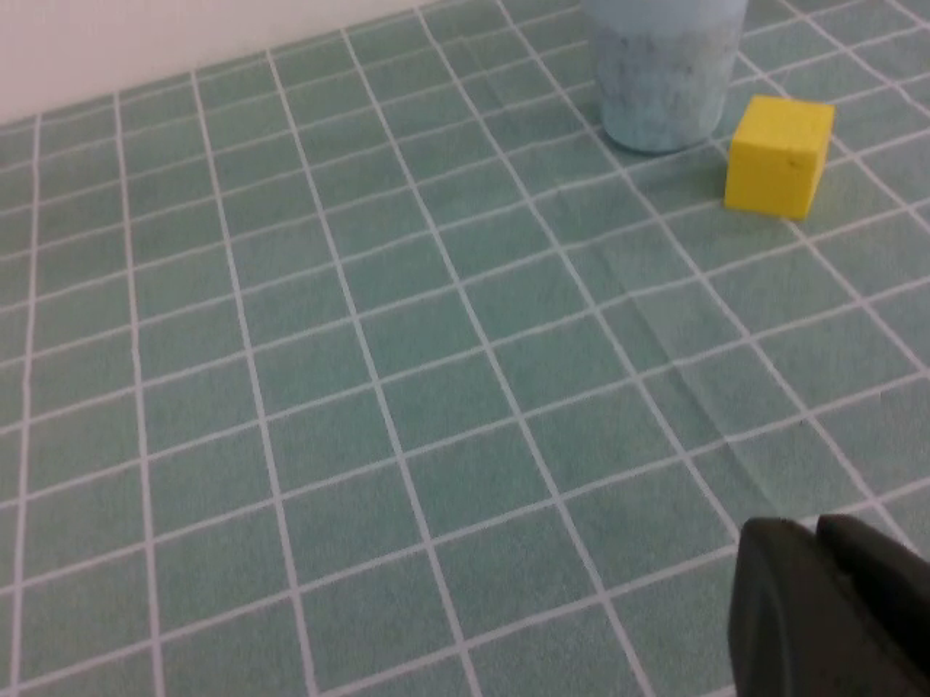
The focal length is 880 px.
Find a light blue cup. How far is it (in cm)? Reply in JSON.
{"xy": [663, 51], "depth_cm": 38.3}
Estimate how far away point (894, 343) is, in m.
0.335
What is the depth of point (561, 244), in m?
0.397
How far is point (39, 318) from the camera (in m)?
0.412
